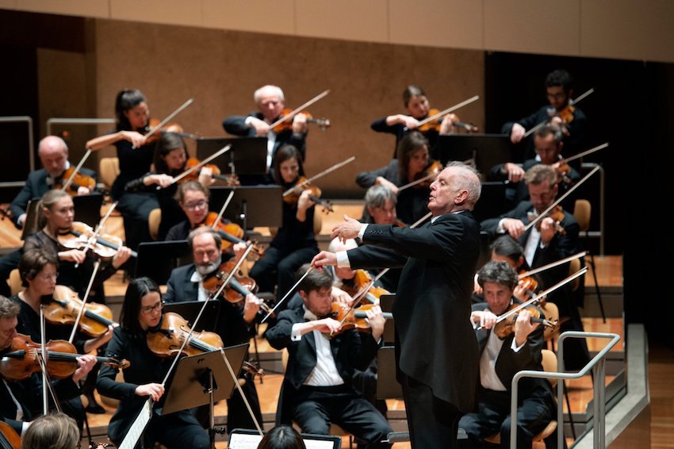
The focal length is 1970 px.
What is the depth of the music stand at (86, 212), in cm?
1053.9
